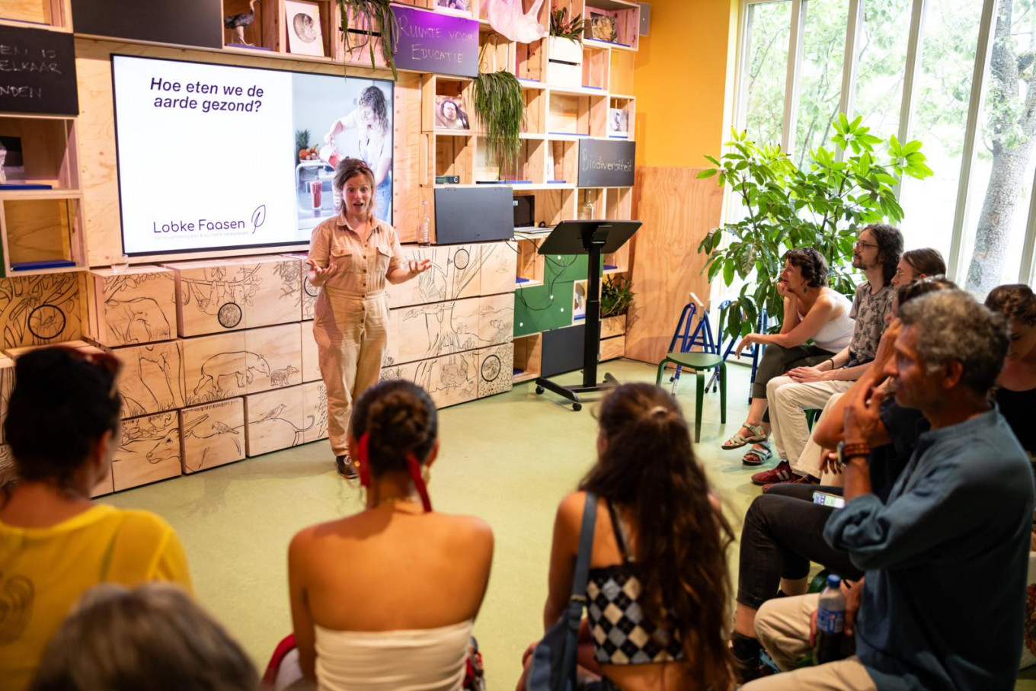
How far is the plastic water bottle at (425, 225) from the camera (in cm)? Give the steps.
Edge pixels: (423, 199), (424, 246)
Actual size ≈ 27.4 cm
Size in the image = √((424 − 423)² + (246 − 199)²) = 47 px
Focal length ≈ 840 px
Distance = focal length × actual size / size in the image = 840 × 27.4 / 47 = 489.7 cm
